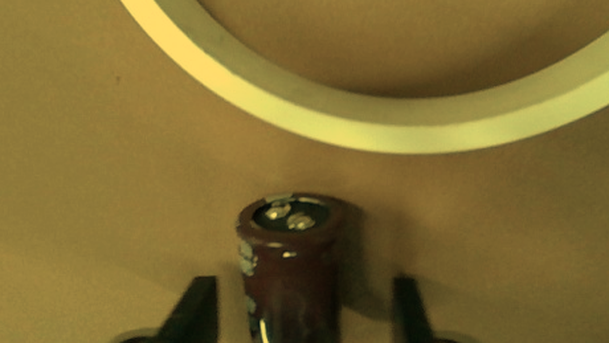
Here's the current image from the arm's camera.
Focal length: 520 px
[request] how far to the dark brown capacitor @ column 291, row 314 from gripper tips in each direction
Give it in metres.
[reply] left 0.001, up 0.016, back 0.029
